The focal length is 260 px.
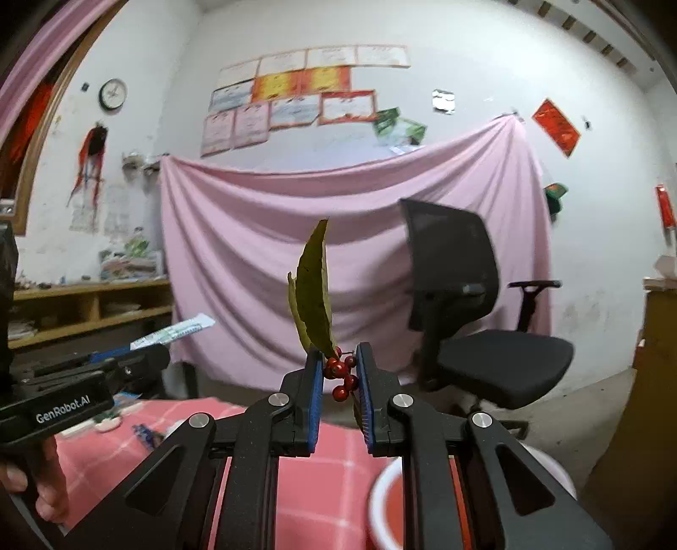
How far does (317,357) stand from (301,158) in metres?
1.153

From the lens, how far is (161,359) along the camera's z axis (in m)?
0.140

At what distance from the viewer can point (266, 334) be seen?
1.041 metres

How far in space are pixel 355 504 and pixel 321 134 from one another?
126.4cm

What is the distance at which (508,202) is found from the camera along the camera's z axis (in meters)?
0.928

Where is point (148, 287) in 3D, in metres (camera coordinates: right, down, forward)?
(-0.898, 0.024, 1.017)

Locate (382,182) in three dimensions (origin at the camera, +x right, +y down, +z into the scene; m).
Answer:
(0.193, -0.413, 1.010)

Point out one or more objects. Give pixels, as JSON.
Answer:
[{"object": "red basin", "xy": [392, 508]}]

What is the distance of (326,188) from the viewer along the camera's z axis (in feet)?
3.362

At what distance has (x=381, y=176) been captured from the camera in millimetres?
999

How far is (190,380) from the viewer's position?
1165 millimetres

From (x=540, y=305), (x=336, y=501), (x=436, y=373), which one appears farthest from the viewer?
(x=540, y=305)

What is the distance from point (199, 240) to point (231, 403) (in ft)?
2.709

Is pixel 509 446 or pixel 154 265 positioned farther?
pixel 154 265

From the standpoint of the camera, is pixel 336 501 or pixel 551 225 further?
pixel 551 225

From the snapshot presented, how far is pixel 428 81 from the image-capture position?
0.978 m

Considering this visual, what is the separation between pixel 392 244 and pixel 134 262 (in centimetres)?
113.9

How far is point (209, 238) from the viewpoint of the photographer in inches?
41.67
